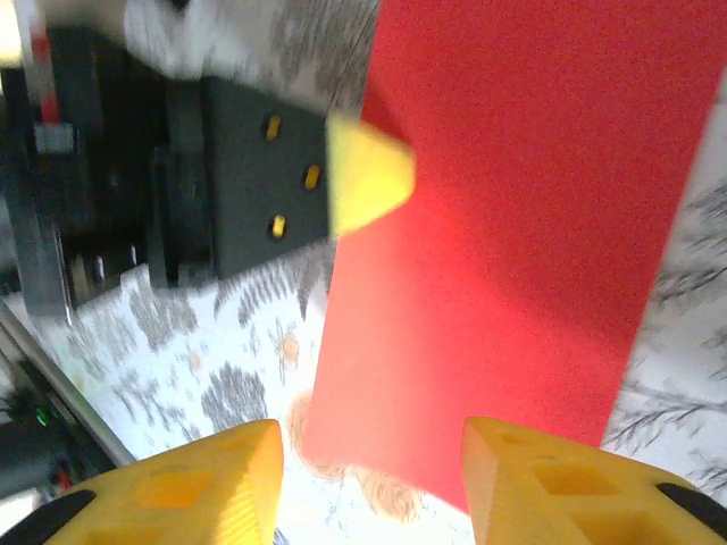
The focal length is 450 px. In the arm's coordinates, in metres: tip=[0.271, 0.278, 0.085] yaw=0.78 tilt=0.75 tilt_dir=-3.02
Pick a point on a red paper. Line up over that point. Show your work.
Red paper: pixel (491, 300)
Going straight down, the gripper lands at: (495, 372)
Gap right in the image ≈ -0.001 m
Gap up in the image ≈ 0.025 m
Image right, in the arm's axes = (cos(yaw), sin(yaw)) = (cos(0.78), sin(0.78)) = (0.711, 0.703)
Image up, in the arm's axes = (-sin(yaw), cos(yaw)) = (-0.703, 0.711)
Move = gap right * image right + gap up * image up = -0.001 * (0.711, 0.703) + 0.025 * (-0.703, 0.711) = (-0.018, 0.017) m
Goal = tip + move = (0.271, 0.278) + (-0.018, 0.017) = (0.253, 0.295) m
Distance to move = sqrt((-0.018)^2 + 0.017^2) = 0.025 m
Lined up before moving (within 0.02 m)? 0.025 >= 0.02, so no
